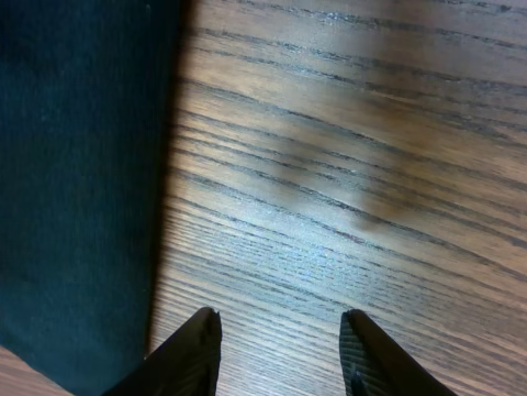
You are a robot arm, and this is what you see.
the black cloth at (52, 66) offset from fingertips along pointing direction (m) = 0.034
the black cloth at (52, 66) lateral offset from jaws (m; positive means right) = -0.064
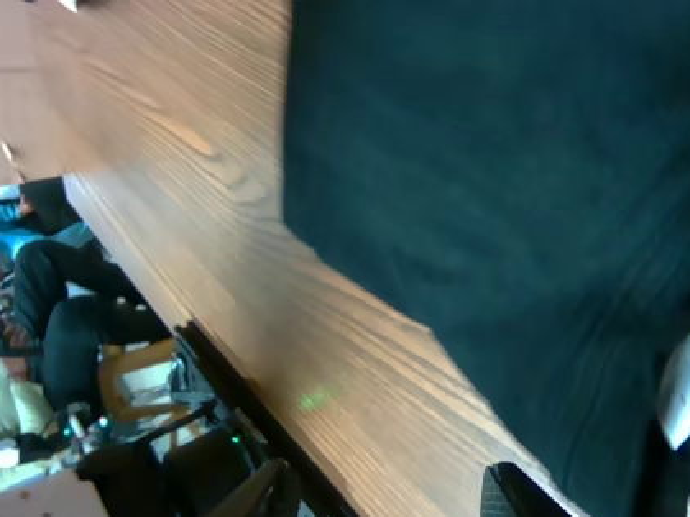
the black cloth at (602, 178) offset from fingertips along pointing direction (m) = 0.115
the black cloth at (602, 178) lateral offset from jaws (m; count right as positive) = 0.075
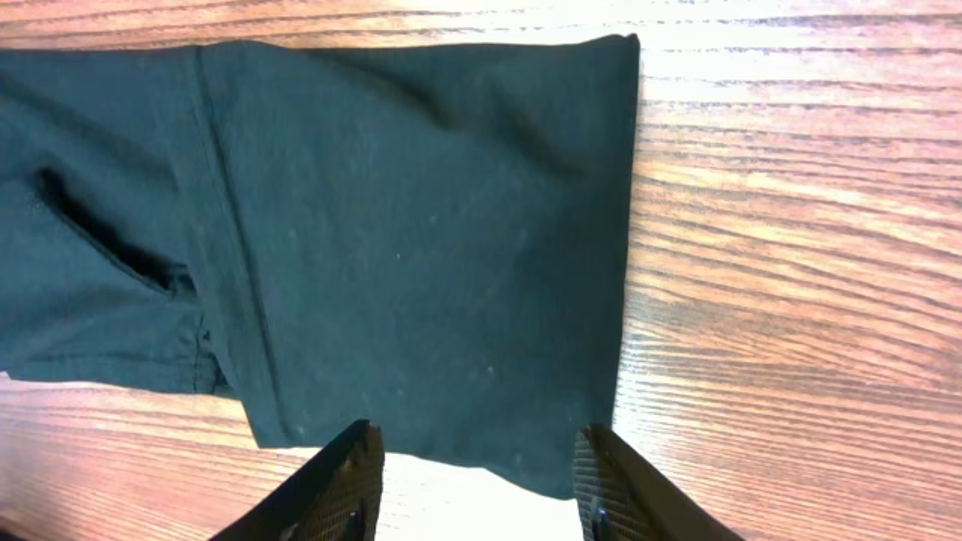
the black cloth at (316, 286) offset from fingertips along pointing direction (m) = 0.114
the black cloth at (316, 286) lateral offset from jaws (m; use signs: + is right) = -0.069
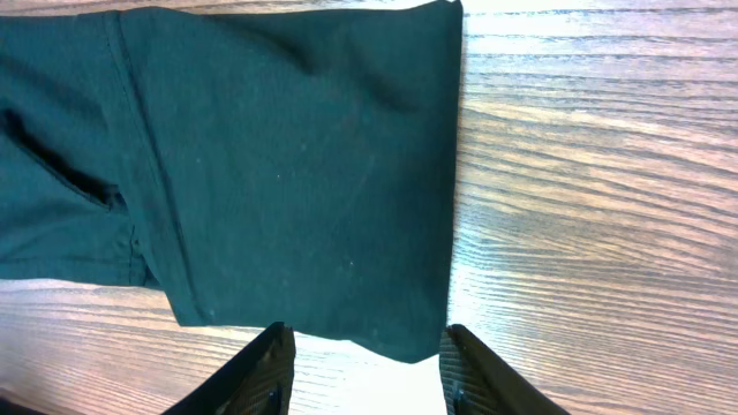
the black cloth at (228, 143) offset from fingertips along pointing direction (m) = 0.148
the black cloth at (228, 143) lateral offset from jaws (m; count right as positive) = -0.083
